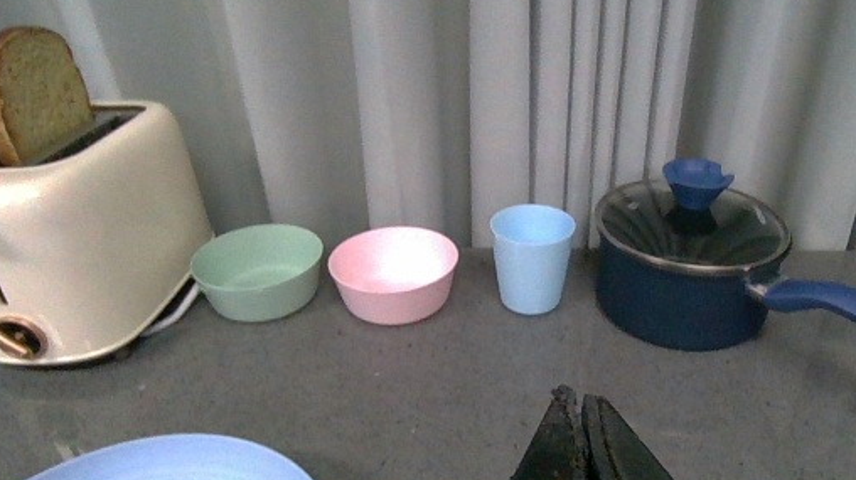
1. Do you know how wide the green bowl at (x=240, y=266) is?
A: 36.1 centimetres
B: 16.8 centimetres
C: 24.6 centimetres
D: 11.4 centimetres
D: 11.4 centimetres
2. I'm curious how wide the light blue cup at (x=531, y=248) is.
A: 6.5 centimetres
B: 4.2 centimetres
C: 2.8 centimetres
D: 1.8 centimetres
A: 6.5 centimetres
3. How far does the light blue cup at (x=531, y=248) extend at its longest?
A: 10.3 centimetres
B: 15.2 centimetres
A: 10.3 centimetres
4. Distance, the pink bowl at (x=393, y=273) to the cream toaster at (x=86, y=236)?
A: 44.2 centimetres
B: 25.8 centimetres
B: 25.8 centimetres
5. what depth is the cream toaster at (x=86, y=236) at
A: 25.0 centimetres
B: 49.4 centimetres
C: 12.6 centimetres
B: 49.4 centimetres
